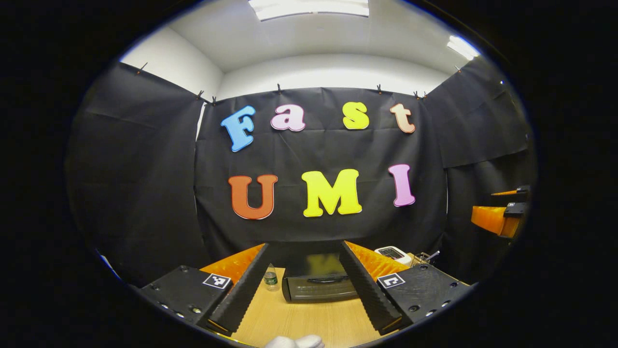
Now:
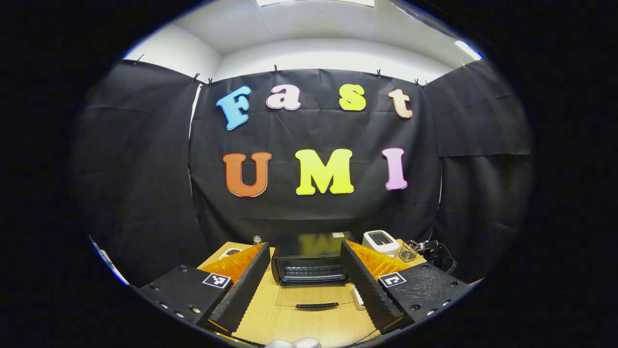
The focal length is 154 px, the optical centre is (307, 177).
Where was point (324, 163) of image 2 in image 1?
[331, 184]
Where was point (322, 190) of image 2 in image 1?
[330, 212]
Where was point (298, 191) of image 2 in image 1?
[306, 213]
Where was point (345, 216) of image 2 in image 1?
[354, 236]
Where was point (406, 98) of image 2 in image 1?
[408, 113]
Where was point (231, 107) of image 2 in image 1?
[236, 128]
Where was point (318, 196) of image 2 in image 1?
[326, 217]
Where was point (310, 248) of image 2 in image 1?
[319, 268]
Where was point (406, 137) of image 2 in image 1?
[410, 152]
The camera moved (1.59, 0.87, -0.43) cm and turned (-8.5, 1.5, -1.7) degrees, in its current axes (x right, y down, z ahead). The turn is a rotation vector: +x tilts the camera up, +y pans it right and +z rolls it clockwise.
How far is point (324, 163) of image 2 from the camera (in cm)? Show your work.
Match in image 1: (331, 184)
Lens distortion: small
Corrected for the turn = (331, 184) rotated by (8.5, -1.5, 1.7) degrees = (327, 162)
Disparity in x = 327 - 324 = 3 px, too small to triangulate
Estimated depth ≈ 86.9 cm
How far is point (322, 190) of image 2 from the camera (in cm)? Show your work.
Match in image 1: (330, 212)
Lens distortion: small
Corrected for the turn = (330, 212) rotated by (8.5, -1.5, 1.7) degrees = (325, 189)
Disparity in x = 325 - 322 = 3 px, too small to triangulate
Estimated depth ≈ 86.3 cm
